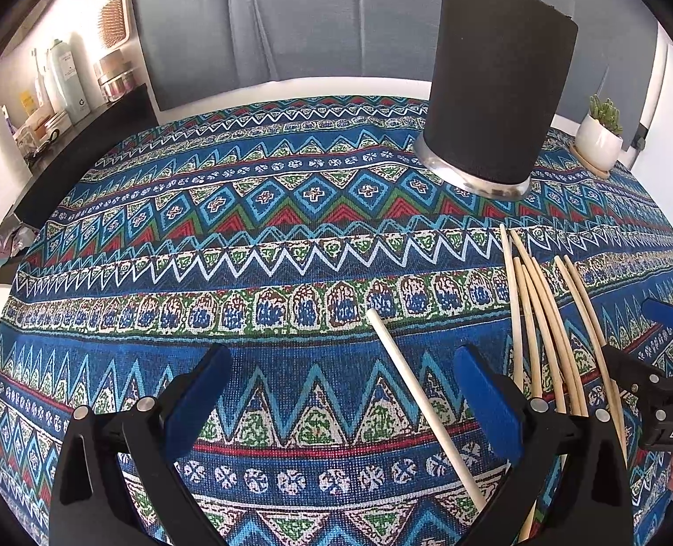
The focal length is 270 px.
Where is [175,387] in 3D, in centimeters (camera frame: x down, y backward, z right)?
(3.9, -7.4, -5.4)

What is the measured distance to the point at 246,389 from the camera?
0.11 m

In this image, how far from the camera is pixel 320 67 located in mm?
348

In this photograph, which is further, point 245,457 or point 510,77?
point 510,77

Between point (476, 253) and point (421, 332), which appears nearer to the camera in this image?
point (421, 332)

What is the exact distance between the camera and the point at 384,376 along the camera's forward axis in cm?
10.9

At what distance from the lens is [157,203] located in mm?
184

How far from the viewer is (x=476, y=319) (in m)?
0.12

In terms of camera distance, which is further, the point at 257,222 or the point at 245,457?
the point at 257,222

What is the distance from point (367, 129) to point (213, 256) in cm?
18.2

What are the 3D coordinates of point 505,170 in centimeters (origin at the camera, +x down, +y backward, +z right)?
(-7.9, -16.6, 12.8)

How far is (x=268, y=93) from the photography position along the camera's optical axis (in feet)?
1.24

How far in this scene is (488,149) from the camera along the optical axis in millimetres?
158

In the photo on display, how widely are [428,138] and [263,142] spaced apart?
15.1cm

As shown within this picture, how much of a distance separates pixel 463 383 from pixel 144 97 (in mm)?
599

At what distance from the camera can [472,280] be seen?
0.14 meters

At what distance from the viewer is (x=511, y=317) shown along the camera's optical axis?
0.12 meters

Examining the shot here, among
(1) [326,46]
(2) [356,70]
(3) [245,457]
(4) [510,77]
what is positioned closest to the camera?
(3) [245,457]

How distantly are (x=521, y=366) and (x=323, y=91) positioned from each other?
46.1 centimetres

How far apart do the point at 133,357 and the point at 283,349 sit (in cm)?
8.7

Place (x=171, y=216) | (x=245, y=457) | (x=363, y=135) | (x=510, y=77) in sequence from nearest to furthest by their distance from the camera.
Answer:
(x=245, y=457)
(x=510, y=77)
(x=171, y=216)
(x=363, y=135)

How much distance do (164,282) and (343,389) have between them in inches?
4.69

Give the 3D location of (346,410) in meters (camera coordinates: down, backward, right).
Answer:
(0.057, -0.101, 0.004)
